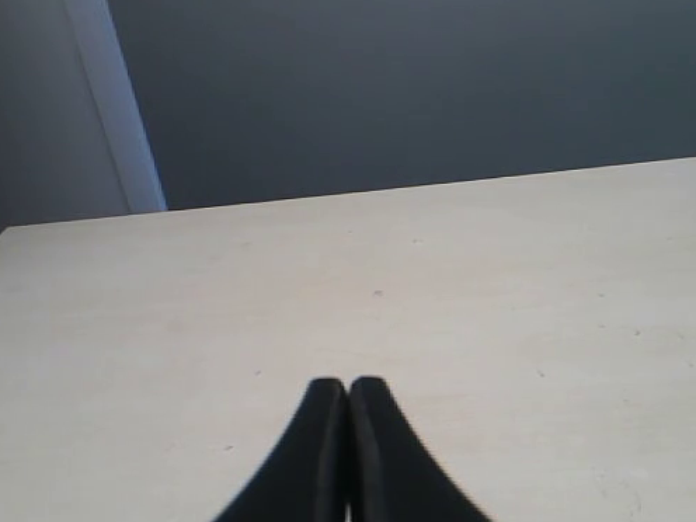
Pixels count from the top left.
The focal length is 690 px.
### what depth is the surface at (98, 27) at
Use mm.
911 mm.

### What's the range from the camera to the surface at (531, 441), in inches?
14.9 in.

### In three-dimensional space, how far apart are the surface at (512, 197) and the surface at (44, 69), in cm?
66.6 cm.

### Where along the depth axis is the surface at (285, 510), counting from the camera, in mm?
77 mm.

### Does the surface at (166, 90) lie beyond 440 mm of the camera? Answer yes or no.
Yes.

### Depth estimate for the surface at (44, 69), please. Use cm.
93.6 cm.

